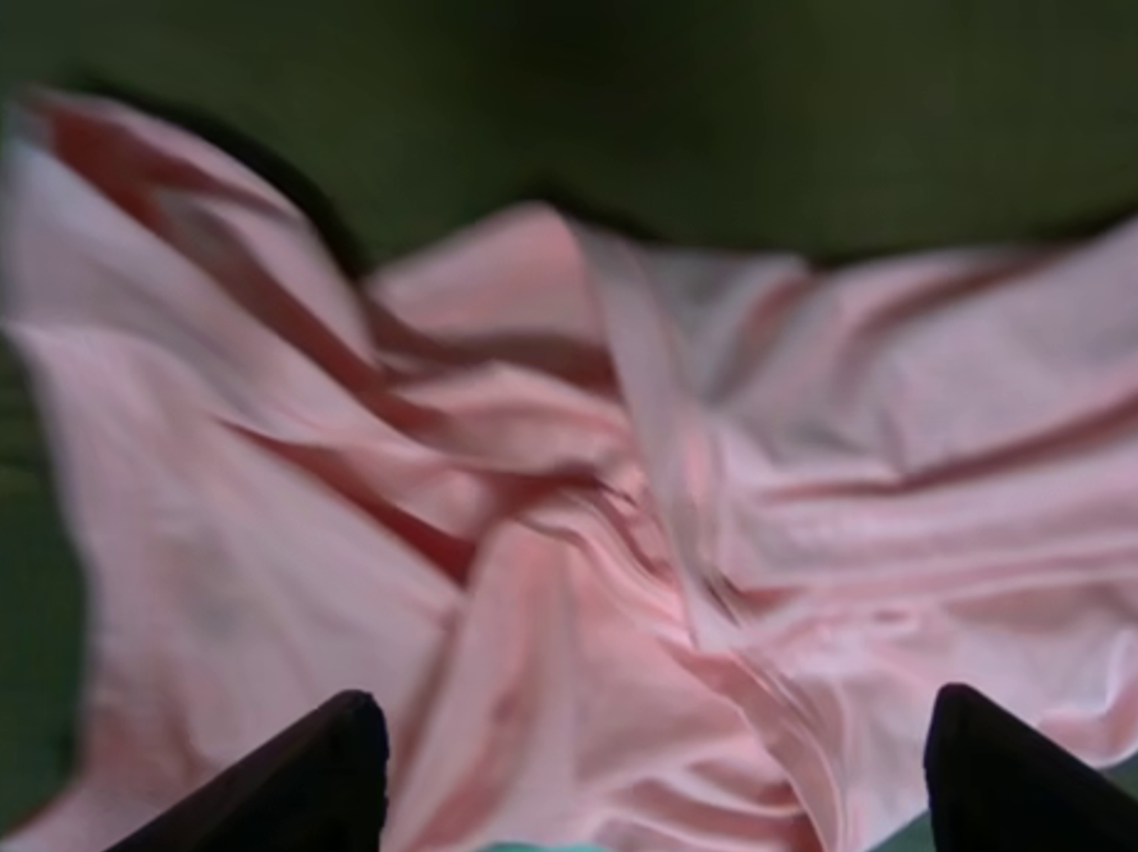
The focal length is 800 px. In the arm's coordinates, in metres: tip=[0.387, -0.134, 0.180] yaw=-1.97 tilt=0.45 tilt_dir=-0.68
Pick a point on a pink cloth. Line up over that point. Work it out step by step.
Pink cloth: at (614, 493)
Spot straight below the gripper: (567, 538)
Gap right in the picture ≈ 0.014 m
Gap up in the picture ≈ 0.015 m
Picture right, in the arm's axes = (cos(yaw), sin(yaw)) = (cos(-1.97), sin(-1.97)) = (-0.389, -0.921)
Picture up, in the arm's axes = (-sin(yaw), cos(yaw)) = (0.921, -0.389)
Move = gap right × picture right + gap up × picture up = 0.014 × (-0.389, -0.921) + 0.015 × (0.921, -0.389) = (0.008, -0.019) m
Target = tip + move = (0.387, -0.134) + (0.008, -0.019) = (0.395, -0.153) m
Length of the move = √(0.008² + (-0.019)²) = 0.021 m
Lined up before the move (within 0.02 m)? 0.021 ≥ 0.02, so no
